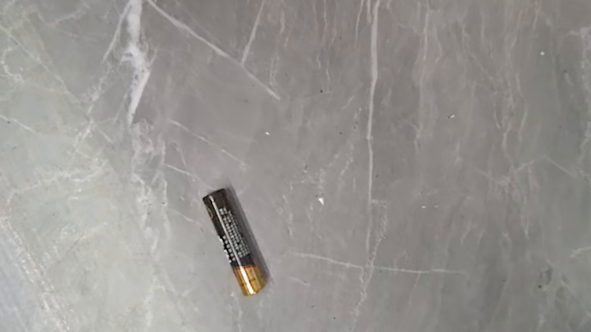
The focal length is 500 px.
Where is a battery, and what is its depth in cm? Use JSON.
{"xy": [234, 241], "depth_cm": 21.0}
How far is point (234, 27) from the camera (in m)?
0.217
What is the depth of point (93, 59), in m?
0.210
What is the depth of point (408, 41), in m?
0.227
